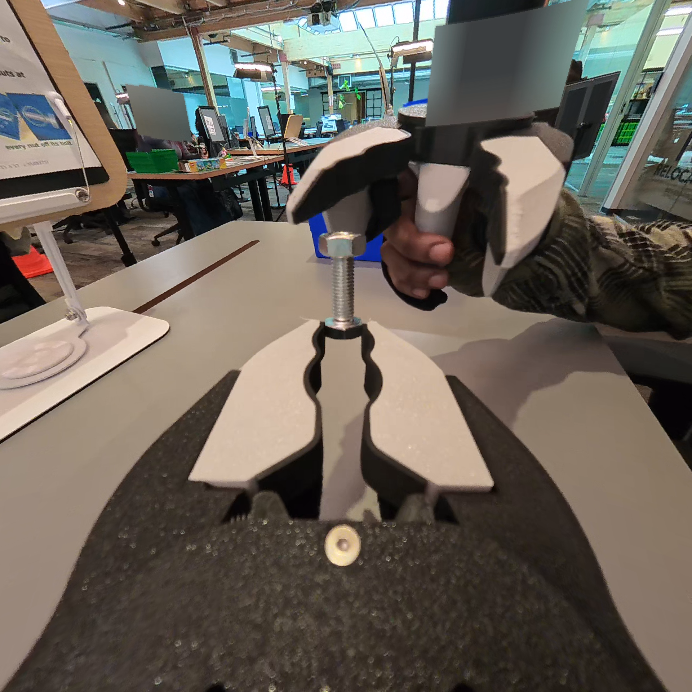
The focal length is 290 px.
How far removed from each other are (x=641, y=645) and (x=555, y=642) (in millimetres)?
177

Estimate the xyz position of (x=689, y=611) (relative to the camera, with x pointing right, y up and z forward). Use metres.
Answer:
(0.173, -0.133, 0.146)

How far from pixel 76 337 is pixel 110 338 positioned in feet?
0.124

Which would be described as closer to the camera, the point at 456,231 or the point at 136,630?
the point at 136,630

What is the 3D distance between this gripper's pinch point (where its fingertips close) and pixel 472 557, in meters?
0.108

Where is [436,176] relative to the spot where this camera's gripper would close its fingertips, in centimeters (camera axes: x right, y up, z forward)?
(5.3, 8.9, 2.5)

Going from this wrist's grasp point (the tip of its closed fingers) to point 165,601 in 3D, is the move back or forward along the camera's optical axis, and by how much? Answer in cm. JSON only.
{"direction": "back", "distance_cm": 10.1}

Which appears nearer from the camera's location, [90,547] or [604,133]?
[90,547]

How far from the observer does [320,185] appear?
11.7cm

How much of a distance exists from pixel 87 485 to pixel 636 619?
340mm

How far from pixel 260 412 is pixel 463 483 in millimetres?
53

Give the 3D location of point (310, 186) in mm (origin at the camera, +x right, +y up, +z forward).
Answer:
(-14, 62, 113)

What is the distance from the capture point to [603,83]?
1.224m

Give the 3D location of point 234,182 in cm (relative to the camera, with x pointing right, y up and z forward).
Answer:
(-91.2, 134.1, 238.2)

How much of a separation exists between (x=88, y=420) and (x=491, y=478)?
1.086ft

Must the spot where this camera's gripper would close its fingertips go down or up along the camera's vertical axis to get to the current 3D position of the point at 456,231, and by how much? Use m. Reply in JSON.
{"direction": "up", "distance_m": 0.068}

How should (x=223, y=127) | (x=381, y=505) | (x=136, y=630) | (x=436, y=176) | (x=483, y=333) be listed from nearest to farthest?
(x=136, y=630) → (x=436, y=176) → (x=381, y=505) → (x=483, y=333) → (x=223, y=127)

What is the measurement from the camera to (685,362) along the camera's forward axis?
1.176 ft

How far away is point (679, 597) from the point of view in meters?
0.150

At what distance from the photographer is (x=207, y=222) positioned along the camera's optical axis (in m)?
2.821

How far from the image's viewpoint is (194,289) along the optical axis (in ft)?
1.539

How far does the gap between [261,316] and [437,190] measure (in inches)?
11.21

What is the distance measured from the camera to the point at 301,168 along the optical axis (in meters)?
3.980

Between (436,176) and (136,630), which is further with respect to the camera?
(436,176)

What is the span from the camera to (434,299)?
23.1cm

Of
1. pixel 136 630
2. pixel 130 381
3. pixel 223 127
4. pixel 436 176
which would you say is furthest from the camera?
pixel 223 127

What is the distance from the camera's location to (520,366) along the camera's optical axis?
29.5 centimetres
